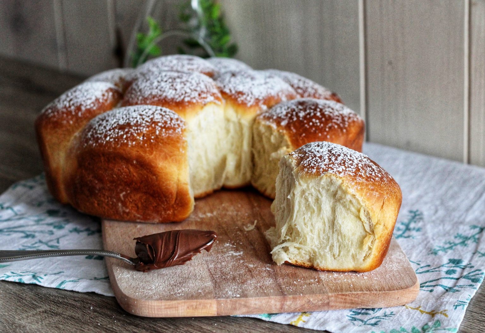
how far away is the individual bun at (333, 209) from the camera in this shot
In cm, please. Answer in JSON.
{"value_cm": 58}
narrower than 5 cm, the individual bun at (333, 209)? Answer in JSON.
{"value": false}
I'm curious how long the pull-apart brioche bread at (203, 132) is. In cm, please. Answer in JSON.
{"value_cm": 25}
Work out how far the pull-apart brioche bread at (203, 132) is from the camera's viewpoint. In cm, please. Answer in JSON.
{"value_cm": 70}
